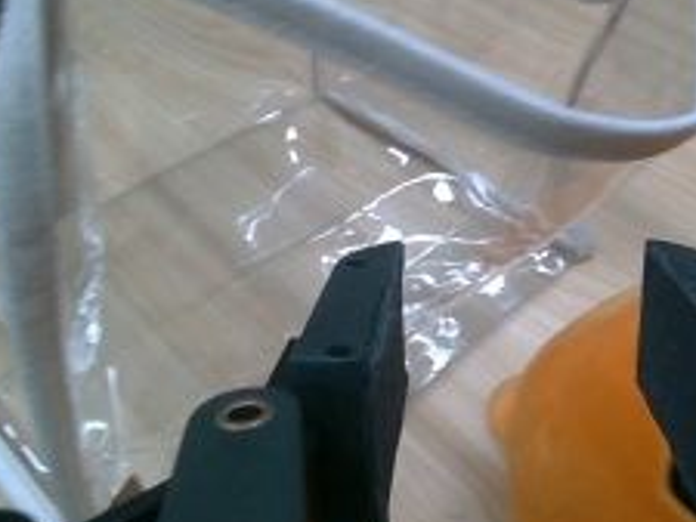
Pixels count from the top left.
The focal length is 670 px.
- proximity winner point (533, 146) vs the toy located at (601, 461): Point (533, 146)
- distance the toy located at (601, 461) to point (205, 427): 0.122 meters
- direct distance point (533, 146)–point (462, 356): 0.186 meters
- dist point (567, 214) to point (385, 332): 0.277 meters
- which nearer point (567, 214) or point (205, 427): Point (205, 427)
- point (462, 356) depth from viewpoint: 0.291 meters
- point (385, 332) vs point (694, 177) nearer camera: Point (385, 332)
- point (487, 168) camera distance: 0.368 meters
